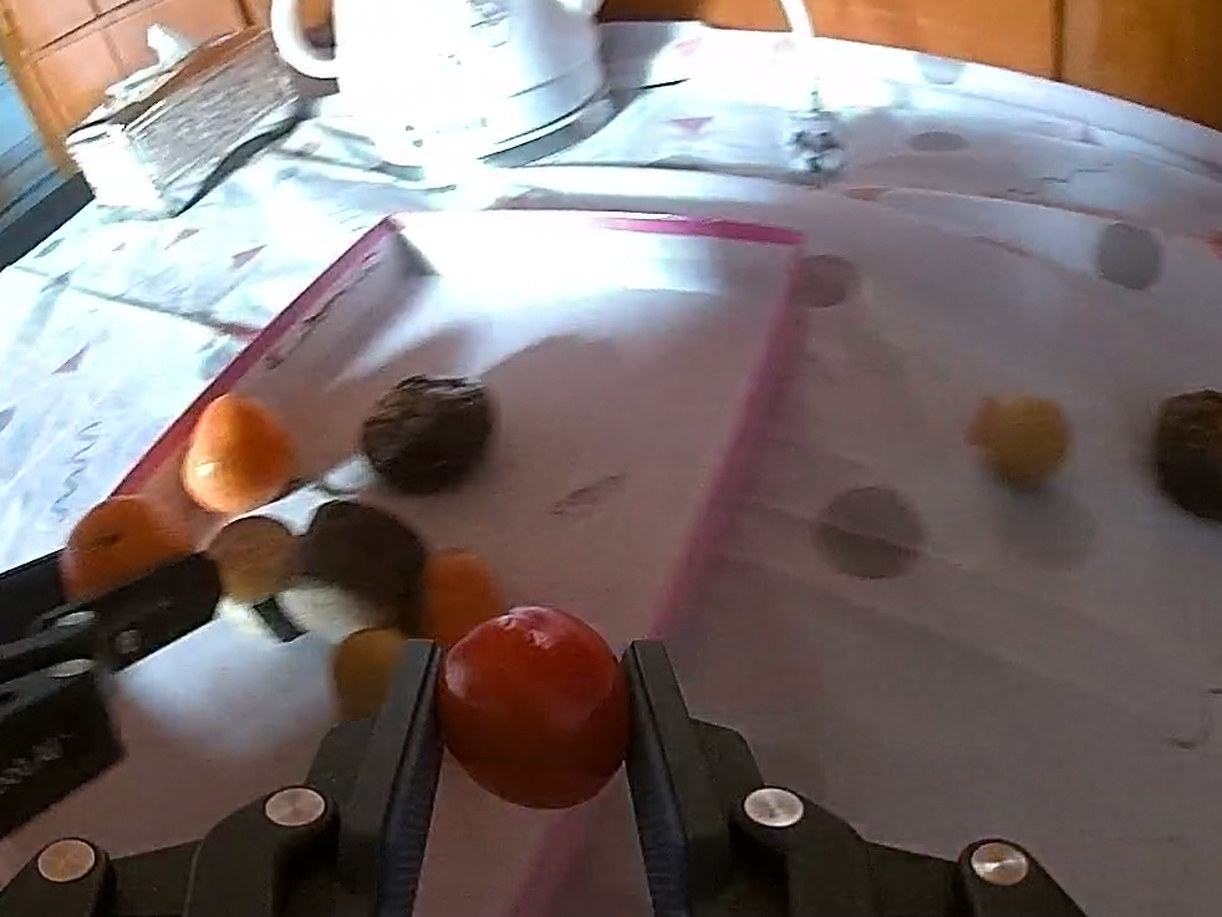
With +z pointing forward from the camera, does the dark round fruit at (426,433) have the lesser z coordinate compared with the red tomato at (530,691)?
Options: no | yes
Answer:
no
Would a depth camera at this viewpoint give the red tomato at (530,691) a lesser depth reading than the dark round fruit at (426,433)?
Options: yes | no
Answer:
yes
Which side of the frame, left or right, holds the dark round fruit at (426,433)?
Options: left | right
Answer:
left
